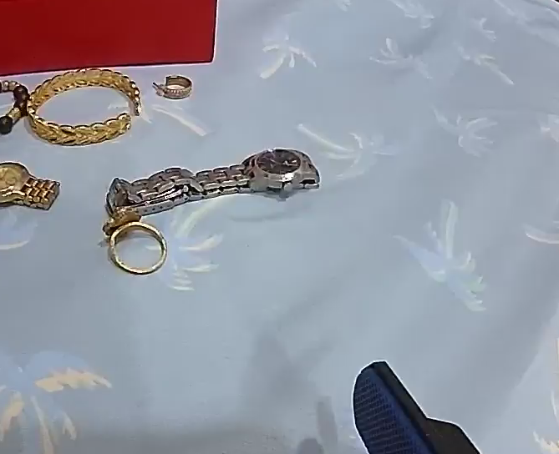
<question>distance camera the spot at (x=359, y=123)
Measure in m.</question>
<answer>0.263 metres</answer>
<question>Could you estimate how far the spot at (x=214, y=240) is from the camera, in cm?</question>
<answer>18.6 centimetres</answer>
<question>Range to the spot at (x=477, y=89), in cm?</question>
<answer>32.4 centimetres</answer>
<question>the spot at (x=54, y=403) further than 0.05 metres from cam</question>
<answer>Yes</answer>
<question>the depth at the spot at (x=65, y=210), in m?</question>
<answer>0.185 metres</answer>
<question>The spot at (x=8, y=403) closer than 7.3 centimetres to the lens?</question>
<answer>No</answer>
